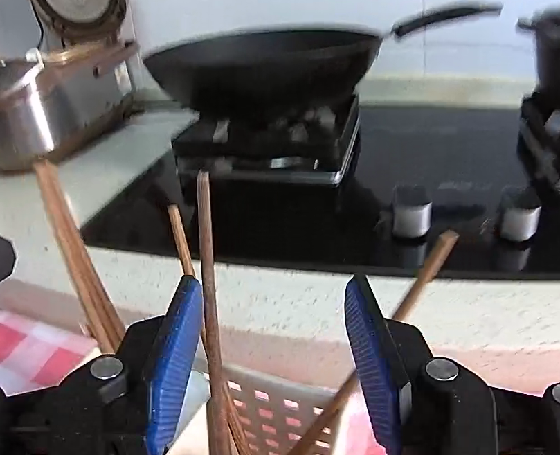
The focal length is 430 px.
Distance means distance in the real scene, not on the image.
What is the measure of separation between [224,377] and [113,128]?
0.668 meters

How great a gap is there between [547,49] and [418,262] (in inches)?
12.00

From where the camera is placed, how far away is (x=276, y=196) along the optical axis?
18.58 inches

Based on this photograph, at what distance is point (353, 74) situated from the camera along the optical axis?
17.82 inches

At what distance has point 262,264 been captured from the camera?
374mm

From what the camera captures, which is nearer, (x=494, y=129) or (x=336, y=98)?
(x=336, y=98)

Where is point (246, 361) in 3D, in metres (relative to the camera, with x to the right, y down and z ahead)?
(-0.026, 0.107, 0.328)

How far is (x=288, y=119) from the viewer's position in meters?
0.495

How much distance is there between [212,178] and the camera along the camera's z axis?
0.520 meters

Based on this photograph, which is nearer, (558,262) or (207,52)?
(558,262)

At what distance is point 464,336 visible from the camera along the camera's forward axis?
0.279 metres

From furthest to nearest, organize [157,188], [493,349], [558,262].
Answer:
[157,188], [558,262], [493,349]

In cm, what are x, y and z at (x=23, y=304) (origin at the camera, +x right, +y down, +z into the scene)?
(-28.2, 9.2, 41.0)

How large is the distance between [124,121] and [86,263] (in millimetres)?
629

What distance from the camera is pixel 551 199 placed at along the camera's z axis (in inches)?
15.78

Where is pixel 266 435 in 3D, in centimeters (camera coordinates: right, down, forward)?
(-0.7, 12.6, 23.7)

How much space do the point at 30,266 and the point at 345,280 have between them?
12.81 inches

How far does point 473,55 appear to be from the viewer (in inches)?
27.20

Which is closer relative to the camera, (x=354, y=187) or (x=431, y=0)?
(x=354, y=187)

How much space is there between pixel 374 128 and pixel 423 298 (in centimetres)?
36.0

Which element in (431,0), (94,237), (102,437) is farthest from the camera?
(431,0)

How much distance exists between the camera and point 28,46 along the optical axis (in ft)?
3.037

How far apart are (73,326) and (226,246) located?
0.211m
